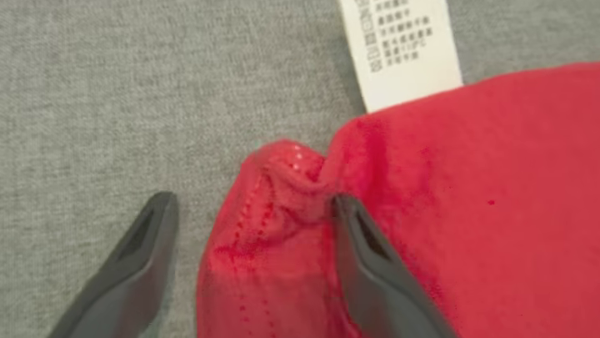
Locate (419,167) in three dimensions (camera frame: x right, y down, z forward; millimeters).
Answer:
(29, 0, 106)

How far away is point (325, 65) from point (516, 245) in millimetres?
66

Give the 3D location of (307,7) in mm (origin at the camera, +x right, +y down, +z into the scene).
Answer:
(2, -48, 124)

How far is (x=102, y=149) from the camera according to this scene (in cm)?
9.7

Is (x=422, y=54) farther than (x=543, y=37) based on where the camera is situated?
No

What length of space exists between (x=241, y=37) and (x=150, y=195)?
0.052 meters

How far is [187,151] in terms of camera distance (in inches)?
3.97

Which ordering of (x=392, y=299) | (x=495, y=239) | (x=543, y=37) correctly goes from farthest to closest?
(x=543, y=37)
(x=495, y=239)
(x=392, y=299)

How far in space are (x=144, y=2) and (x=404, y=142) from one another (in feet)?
0.275

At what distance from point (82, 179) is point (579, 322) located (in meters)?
0.121

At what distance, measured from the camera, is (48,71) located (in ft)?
0.338

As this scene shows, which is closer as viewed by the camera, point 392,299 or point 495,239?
point 392,299

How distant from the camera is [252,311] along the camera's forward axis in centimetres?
8.8

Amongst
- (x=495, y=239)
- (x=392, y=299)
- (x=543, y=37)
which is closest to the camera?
(x=392, y=299)

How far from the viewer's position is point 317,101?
0.368ft

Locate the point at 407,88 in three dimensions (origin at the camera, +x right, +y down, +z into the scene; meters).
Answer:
(0.027, -0.021, 0.109)

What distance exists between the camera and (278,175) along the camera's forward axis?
0.098 m

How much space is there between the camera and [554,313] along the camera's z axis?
0.321 feet

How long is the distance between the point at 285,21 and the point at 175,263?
2.98 inches

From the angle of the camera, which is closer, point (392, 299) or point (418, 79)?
point (392, 299)

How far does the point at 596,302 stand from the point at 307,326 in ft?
0.222

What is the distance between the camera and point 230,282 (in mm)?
90

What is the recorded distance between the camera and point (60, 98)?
101mm
